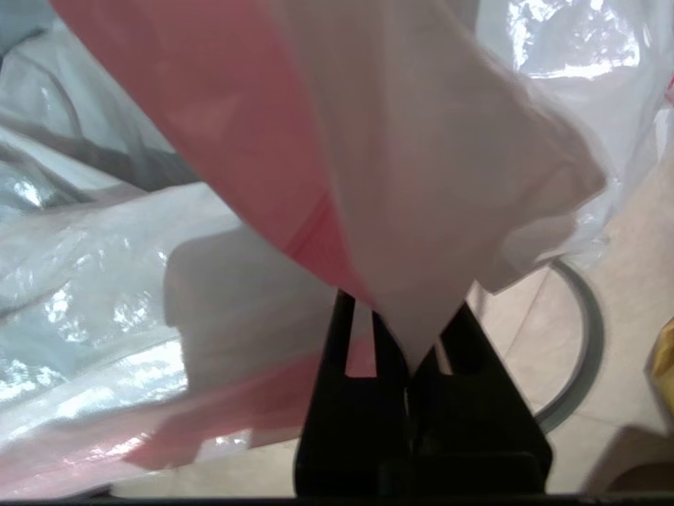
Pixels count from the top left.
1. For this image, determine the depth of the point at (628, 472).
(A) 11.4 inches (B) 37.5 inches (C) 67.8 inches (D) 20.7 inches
(D)
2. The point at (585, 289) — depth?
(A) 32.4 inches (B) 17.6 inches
(B)
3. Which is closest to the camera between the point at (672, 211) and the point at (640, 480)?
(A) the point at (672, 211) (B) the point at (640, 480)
(A)
